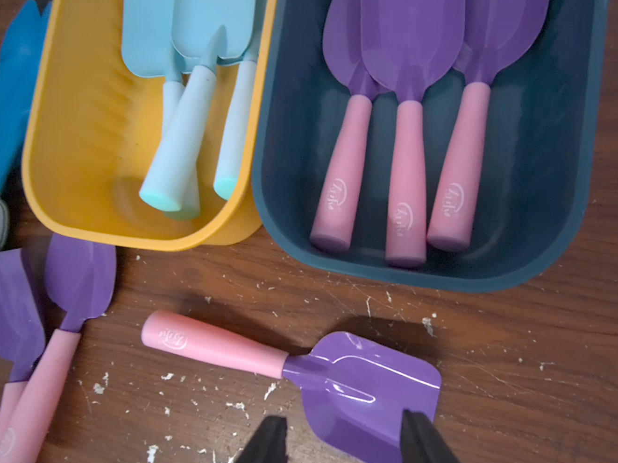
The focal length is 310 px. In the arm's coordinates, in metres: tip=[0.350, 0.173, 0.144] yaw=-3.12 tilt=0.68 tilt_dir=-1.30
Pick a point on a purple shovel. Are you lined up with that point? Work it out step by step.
Purple shovel: at (357, 380)
Spot straight below the gripper: (367, 374)
Error right in the image ~ -0.007 m
Error up in the image ~ -0.005 m
Image right, in the arm's axes = (cos(yaw), sin(yaw)) = (cos(-3.12), sin(-3.12)) = (-1.000, -0.022)
Image up, in the arm's axes = (-sin(yaw), cos(yaw)) = (0.022, -1.000)
Move = error right * image right + error up * image up = -0.007 * (-1.000, -0.022) + (-0.005) * (0.022, -1.000) = (0.007, 0.005) m
Target = tip + move = (0.350, 0.173) + (0.007, 0.005) = (0.357, 0.178) m
Length of the move = sqrt(0.007**2 + 0.005**2) = 0.009 m
Lined up (within 0.02 m)? 0.009 < 0.02, so yes
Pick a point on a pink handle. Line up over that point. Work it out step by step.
Pink handle: at (180, 335)
Spot straight below the gripper: (367, 374)
Error right in the image ~ -0.130 m
Error up in the image ~ 0.020 m
Image right, in the arm's axes = (cos(yaw), sin(yaw)) = (cos(-3.12), sin(-3.12)) = (-1.000, -0.022)
Image up, in the arm's axes = (-sin(yaw), cos(yaw)) = (0.022, -1.000)
Move = error right * image right + error up * image up = -0.130 * (-1.000, -0.022) + 0.020 * (0.022, -1.000) = (0.130, -0.017) m
Target = tip + move = (0.350, 0.173) + (0.130, -0.017) = (0.480, 0.156) m
Length of the move = sqrt(0.130**2 + (-0.017)**2) = 0.131 m
Lined up already (within 0.02 m)? 0.131 >= 0.02, so no
